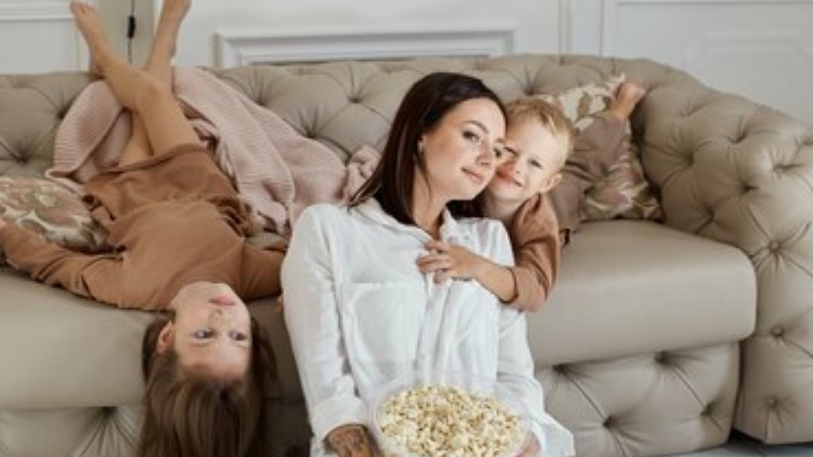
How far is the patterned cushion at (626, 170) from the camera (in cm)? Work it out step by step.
Endpoints: (577, 85), (611, 220)
Actual size ≈ 29.4 cm
Apparent size = √((611 - 577)² + (220 - 85)²) = 139 px
Focal length ≈ 1300 px
Distance = focal length · actual size / apparent size = 1300 · 29.4 / 139 = 275.0 cm
